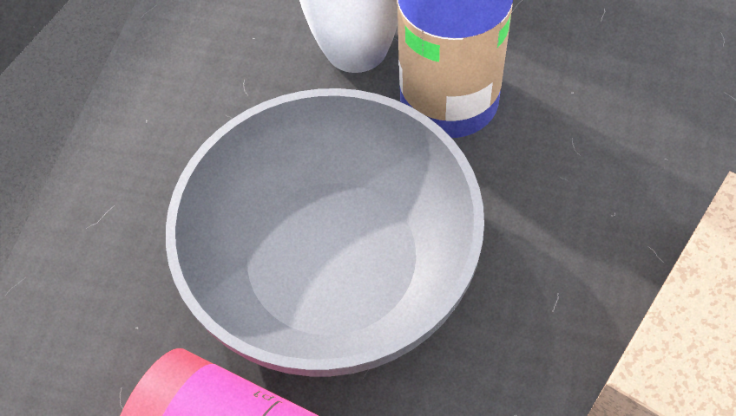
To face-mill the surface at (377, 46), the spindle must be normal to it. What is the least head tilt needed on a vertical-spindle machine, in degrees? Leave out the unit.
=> 79
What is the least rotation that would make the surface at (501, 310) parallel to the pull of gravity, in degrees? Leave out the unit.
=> 90
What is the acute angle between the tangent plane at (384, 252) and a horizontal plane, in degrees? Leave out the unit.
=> 0
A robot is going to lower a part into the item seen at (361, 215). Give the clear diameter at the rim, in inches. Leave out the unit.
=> 4.9
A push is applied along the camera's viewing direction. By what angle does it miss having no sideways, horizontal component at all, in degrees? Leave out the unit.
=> 29
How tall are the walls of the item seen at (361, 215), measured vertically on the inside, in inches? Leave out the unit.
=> 1.5
